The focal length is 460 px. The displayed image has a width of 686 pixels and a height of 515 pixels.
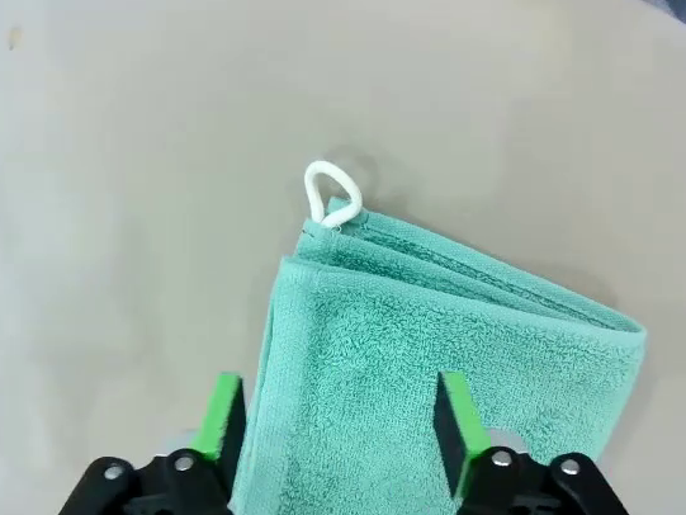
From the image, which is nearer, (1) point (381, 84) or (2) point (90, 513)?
(2) point (90, 513)

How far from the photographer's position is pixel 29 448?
29.6 cm

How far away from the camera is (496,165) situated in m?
0.189

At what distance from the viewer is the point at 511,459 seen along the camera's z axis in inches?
3.66

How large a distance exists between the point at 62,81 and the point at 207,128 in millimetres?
116

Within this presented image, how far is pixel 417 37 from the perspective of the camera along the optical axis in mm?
188

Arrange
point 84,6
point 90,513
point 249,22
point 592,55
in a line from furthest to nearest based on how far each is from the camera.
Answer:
point 84,6
point 249,22
point 592,55
point 90,513

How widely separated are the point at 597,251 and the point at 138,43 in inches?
10.07

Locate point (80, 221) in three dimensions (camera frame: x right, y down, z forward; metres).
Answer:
(-0.156, -0.022, 0.244)

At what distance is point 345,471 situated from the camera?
0.211 m

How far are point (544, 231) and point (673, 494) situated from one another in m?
0.176

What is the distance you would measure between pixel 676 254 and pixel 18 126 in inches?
15.36

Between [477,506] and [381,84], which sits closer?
[477,506]

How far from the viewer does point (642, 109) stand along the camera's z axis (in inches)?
6.67

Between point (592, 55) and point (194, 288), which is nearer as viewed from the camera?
point (592, 55)

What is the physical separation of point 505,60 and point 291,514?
9.70 inches

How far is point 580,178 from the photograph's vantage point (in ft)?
0.595

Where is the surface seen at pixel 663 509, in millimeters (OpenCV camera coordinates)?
(185, 143, 189)

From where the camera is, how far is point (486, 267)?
0.193m

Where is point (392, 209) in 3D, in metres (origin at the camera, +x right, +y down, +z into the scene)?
(0.022, -0.021, 0.203)

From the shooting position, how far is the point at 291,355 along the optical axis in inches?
8.01

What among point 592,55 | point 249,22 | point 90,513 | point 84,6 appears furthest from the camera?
point 84,6

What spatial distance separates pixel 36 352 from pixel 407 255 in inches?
10.45
